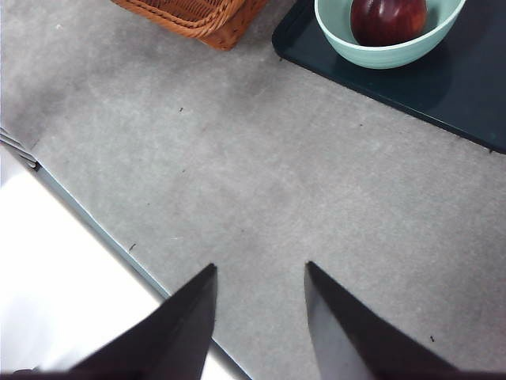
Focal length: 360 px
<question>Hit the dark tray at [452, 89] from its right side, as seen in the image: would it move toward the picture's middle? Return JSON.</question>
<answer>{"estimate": "yes"}</answer>
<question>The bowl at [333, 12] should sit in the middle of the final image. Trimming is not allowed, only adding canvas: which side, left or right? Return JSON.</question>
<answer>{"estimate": "right"}</answer>
